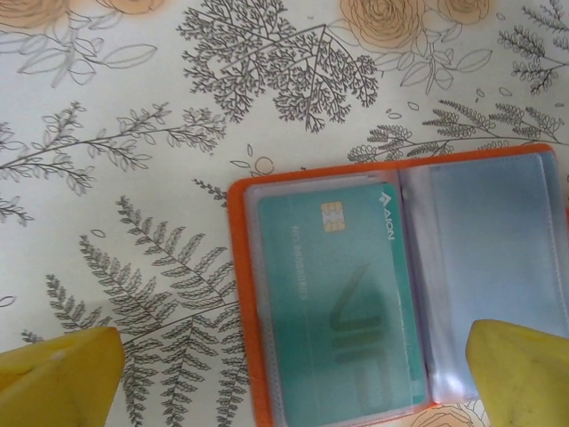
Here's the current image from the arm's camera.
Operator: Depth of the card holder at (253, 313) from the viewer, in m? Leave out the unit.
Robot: 0.131
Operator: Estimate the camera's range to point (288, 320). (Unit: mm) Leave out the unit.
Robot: 127
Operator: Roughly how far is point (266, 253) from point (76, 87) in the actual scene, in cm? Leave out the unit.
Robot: 9.7
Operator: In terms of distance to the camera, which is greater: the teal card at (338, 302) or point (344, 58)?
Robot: point (344, 58)
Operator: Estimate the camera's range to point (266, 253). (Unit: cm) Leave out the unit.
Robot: 12.8
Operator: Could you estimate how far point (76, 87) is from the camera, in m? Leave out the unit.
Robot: 0.132
